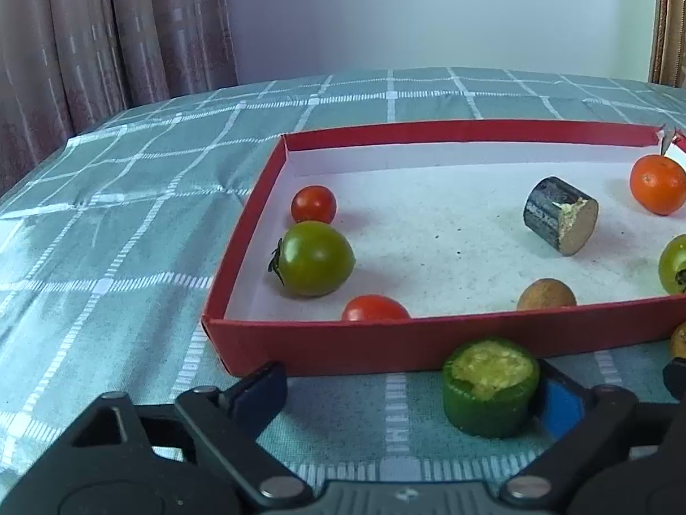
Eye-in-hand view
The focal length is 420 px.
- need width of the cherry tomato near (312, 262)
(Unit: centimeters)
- ~3.6 centimeters
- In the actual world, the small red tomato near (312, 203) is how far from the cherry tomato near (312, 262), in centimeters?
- ~5.9 centimeters
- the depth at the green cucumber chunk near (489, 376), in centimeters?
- ~12.9 centimeters
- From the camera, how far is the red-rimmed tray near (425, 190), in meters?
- ~0.276 meters
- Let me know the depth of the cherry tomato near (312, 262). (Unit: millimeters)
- ~185 millimeters
